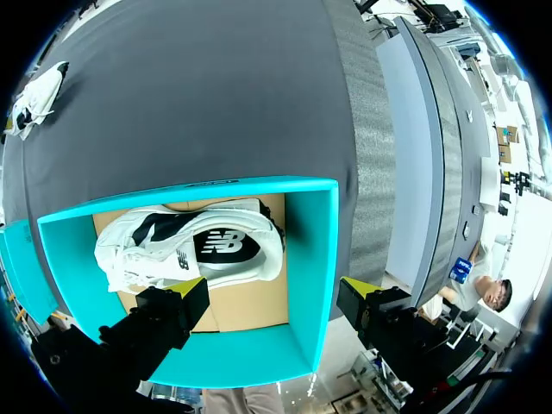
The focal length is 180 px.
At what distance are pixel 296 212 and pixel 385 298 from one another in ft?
0.570

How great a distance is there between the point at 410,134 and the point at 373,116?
0.397 meters

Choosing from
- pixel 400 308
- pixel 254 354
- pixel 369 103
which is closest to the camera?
pixel 400 308

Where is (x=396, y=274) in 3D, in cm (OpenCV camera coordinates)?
(55.7, 29.0, 66.4)

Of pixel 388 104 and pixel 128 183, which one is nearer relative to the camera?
pixel 128 183

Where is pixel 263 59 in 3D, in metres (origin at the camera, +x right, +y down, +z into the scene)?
(-0.019, -0.256, 0.226)

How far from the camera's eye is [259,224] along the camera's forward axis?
0.556 ft

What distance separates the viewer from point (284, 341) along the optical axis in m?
0.279

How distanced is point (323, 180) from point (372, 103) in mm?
294

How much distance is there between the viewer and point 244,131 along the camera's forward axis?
248 millimetres

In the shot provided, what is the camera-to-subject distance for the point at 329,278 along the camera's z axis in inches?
6.45

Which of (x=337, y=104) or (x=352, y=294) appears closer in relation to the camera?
(x=352, y=294)

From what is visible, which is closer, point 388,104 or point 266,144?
point 266,144

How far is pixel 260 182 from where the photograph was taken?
0.136 metres

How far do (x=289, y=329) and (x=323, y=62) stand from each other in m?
0.525

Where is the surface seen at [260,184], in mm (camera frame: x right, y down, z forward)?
(-10, -19, 129)

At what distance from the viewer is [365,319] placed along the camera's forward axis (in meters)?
0.069

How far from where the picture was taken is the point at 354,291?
8.8cm

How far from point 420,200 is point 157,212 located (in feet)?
2.529

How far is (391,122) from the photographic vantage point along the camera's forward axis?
0.308 m

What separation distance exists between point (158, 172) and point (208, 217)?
0.445 ft

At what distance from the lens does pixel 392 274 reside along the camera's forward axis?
0.697 meters

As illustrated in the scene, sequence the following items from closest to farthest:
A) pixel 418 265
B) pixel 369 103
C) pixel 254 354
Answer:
pixel 254 354 → pixel 369 103 → pixel 418 265
